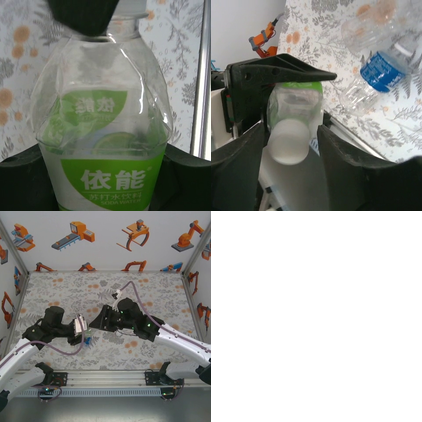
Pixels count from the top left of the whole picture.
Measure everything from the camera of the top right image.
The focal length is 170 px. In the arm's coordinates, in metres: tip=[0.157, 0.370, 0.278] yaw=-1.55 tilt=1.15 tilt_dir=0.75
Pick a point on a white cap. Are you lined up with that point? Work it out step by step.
White cap: pixel (288, 140)
Where the gripper would land if lowered vertically: (419, 106)
Error right in the image ~ 0.018 m (measured parallel to the ground, though from here the point appears left of the landing spot)
Error up in the image ~ -0.004 m
Image right, in the arm's axes = (cos(yaw), sin(yaw)) = (cos(-1.55), sin(-1.55)) = (0.021, -1.000)
Image up, in the arm's axes = (-sin(yaw), cos(yaw)) = (1.000, 0.021)
Move = error right * image right + error up * image up = 0.018 * (0.021, -1.000) + (-0.004) * (1.000, 0.021) = (-0.004, -0.018) m
New position = tip + move = (0.157, 0.370) + (-0.004, -0.018) = (0.153, 0.352) m
Length of the move = sqrt((-0.004)**2 + (-0.018)**2) = 0.018 m
Lined up (within 0.02 m)? 0.018 < 0.02, so yes
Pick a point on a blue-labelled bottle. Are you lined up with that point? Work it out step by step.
Blue-labelled bottle: pixel (383, 72)
Where the gripper would land if lowered vertically: (419, 106)
Error right in the image ~ -0.033 m
Error up in the image ~ 0.057 m
Image right, in the arm's axes = (cos(yaw), sin(yaw)) = (cos(-1.55), sin(-1.55)) = (0.021, -1.000)
Image up, in the arm's axes = (-sin(yaw), cos(yaw)) = (1.000, 0.021)
Move = error right * image right + error up * image up = -0.033 * (0.021, -1.000) + 0.057 * (1.000, 0.021) = (0.056, 0.034) m
New position = tip + move = (0.157, 0.370) + (0.056, 0.034) = (0.213, 0.404) m
Length of the move = sqrt(0.056**2 + 0.034**2) = 0.066 m
Lined up (within 0.02 m)? 0.066 >= 0.02, so no
